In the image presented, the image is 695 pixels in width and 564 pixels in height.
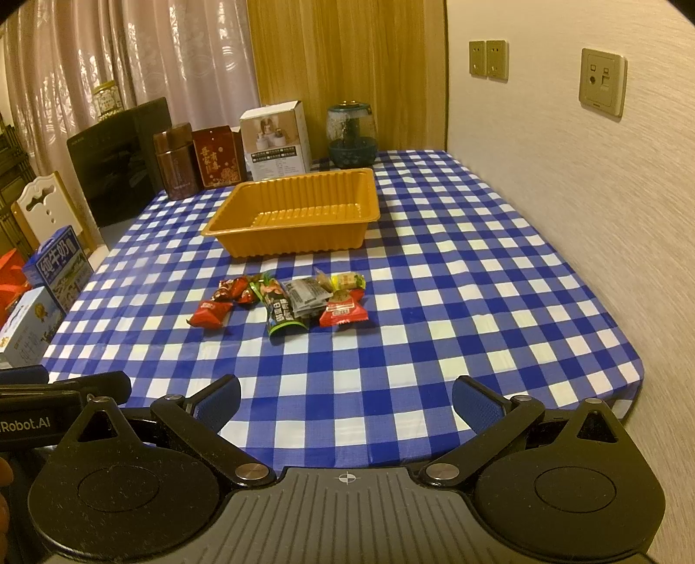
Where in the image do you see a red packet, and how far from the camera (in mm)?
[343, 313], 351 mm

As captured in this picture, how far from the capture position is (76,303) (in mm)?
454

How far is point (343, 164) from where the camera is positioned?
29.58 inches

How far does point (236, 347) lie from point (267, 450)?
14.1cm

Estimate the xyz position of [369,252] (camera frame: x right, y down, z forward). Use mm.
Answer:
(34, -71, 483)

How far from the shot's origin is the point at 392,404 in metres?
0.290

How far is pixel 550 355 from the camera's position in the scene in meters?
0.306

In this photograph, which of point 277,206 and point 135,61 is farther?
point 135,61

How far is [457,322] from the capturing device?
1.180ft

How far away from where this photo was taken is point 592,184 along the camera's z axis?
33.5 centimetres

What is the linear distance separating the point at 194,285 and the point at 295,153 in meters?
0.406

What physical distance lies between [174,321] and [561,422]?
1.464 feet

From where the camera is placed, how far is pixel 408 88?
0.725 meters

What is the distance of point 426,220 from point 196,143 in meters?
0.584

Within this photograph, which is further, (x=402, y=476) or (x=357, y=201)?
(x=357, y=201)

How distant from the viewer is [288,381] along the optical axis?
0.321 meters

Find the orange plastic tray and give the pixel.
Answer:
[243, 219]

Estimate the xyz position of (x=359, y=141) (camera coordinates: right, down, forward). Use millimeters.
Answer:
(30, -382, 718)
